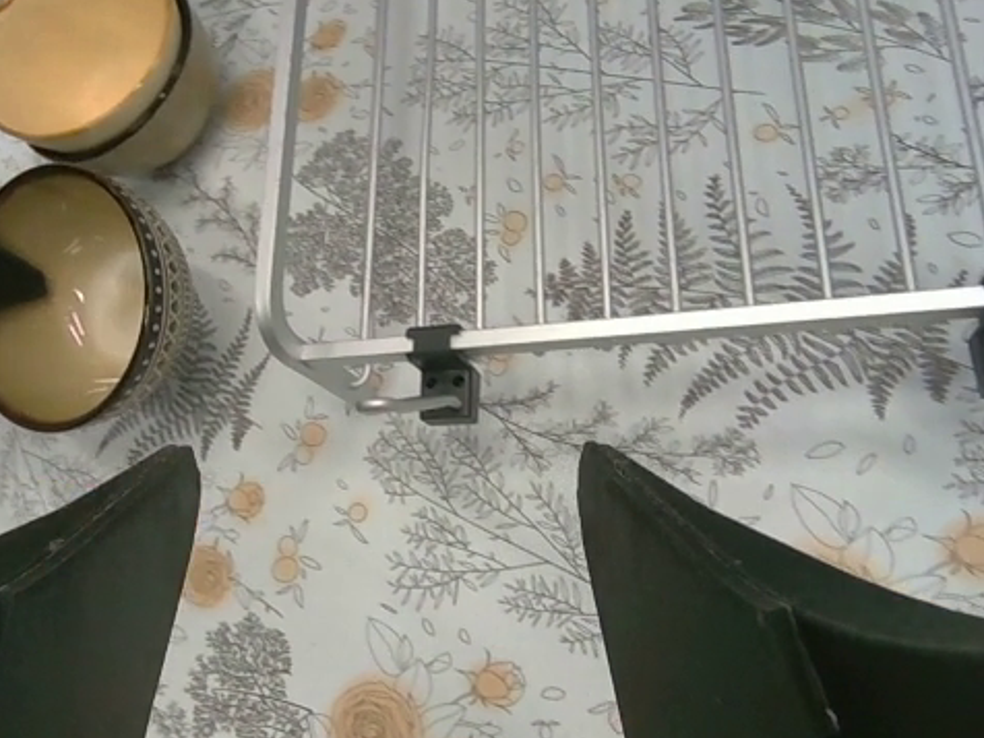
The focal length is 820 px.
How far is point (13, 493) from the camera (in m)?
0.434
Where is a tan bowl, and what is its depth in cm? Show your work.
Position in the image: (58, 360)
Edge pixels: (62, 429), (97, 177)
Size in the image = sqrt((97 - 62)^2 + (429 - 177)^2) = 254 px
Physical size ≈ 10.5 cm
Distance = focal length * physical size / size in the image = 820 * 10.5 / 254 = 33.9 cm
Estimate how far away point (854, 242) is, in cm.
30.3
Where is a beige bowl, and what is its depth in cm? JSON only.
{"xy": [91, 60], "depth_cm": 39.8}
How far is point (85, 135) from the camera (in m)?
0.382
